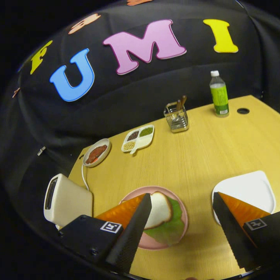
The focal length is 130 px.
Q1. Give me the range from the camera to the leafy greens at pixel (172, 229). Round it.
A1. About 8 inches

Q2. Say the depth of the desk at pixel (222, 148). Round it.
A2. About 12 inches

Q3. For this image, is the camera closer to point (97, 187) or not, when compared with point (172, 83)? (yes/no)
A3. Yes

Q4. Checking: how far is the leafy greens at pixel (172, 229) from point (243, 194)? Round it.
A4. About 7 inches

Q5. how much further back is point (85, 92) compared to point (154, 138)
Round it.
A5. About 5 inches

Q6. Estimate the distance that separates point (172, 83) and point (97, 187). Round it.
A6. About 25 inches

